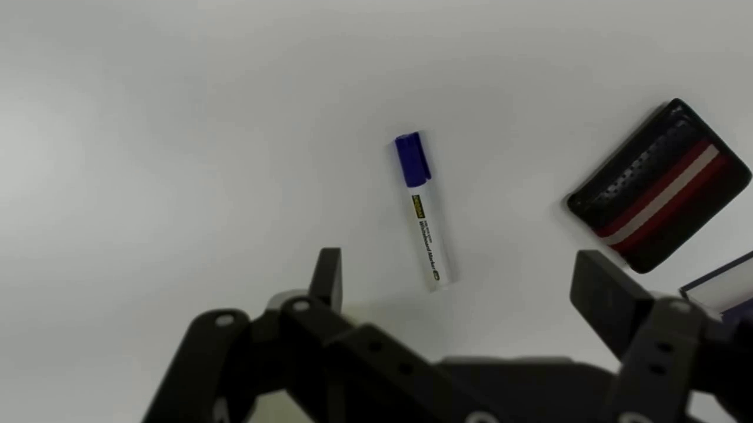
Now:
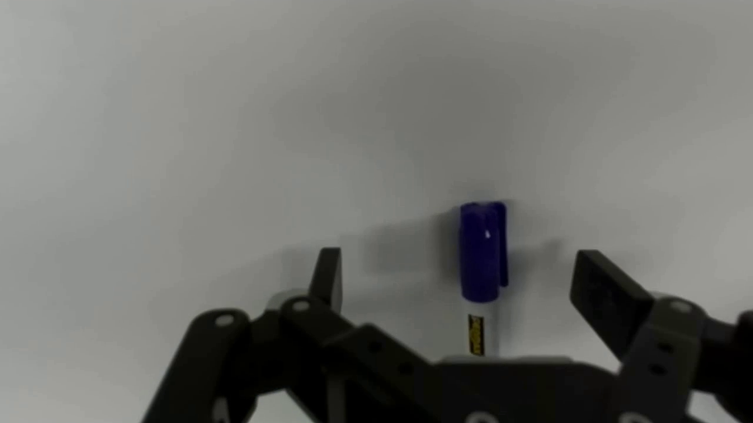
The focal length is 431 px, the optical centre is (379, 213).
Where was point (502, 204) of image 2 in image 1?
[417, 133]
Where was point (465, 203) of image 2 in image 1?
[397, 137]
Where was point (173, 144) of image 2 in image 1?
[245, 130]
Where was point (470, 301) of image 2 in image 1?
[411, 187]
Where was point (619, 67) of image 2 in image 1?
[460, 52]
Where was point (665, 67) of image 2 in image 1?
[484, 47]
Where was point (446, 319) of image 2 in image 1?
[404, 205]
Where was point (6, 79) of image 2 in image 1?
[164, 111]
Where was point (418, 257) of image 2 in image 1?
[381, 171]
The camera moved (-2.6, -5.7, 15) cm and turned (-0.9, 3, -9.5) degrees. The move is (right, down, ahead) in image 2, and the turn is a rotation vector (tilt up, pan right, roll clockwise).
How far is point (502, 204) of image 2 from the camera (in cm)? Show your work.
In image 1: (417, 133)
Lens distortion: small
Corrected for the turn = (417, 133) rotated by (0.9, -3, 9.5) degrees = (408, 132)
Shift in x = 408 - 502 = -94 px
Pixels from centre = 408 - 379 = 29 px
Depth = (focal length * move right - pixels from centre * move ahead) / shift = (431 * (-2.6) - 29 * 15) / (-94) = (-1120.6 - 435) / (-94) = -1555.6 / (-94) = 16.5 cm
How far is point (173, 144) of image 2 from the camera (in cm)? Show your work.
In image 1: (245, 130)
Lens distortion: small
Corrected for the turn = (245, 130) rotated by (0.9, -3, 9.5) degrees = (236, 98)
Shift in x = 236 - 173 = 63 px
Pixels from centre = 236 - 379 = -143 px
Depth = (focal length * move right - pixels from centre * move ahead) / shift = (431 * (-2.6) - (-143) * 15) / 63 = (-1120.6 - (-2145)) / 63 = 1024.4 / 63 = 16.3 cm
